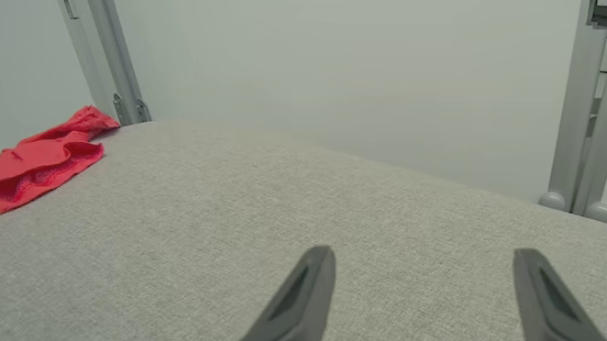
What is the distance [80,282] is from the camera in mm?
313

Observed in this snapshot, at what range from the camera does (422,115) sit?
70.2 cm

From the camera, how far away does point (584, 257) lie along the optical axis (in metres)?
0.268

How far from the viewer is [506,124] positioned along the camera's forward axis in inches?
24.15

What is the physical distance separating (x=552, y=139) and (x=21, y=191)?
59.4 centimetres

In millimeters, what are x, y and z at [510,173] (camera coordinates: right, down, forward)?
(305, 2, 634)

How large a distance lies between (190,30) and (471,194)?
76.8 cm

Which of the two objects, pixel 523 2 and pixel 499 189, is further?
pixel 499 189

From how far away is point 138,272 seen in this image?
313 millimetres

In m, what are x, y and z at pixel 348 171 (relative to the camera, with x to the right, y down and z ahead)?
(0.043, 0.001, 0.432)

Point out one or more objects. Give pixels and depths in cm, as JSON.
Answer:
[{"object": "garment", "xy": [9, 170], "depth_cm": 45.9}]

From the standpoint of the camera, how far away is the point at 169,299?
0.928ft

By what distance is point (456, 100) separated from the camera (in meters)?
0.653

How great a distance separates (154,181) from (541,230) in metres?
0.331

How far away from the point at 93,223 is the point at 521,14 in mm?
522

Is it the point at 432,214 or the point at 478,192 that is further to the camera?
the point at 478,192

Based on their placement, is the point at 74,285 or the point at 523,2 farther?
the point at 523,2

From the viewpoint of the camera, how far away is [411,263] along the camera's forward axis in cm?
27.9
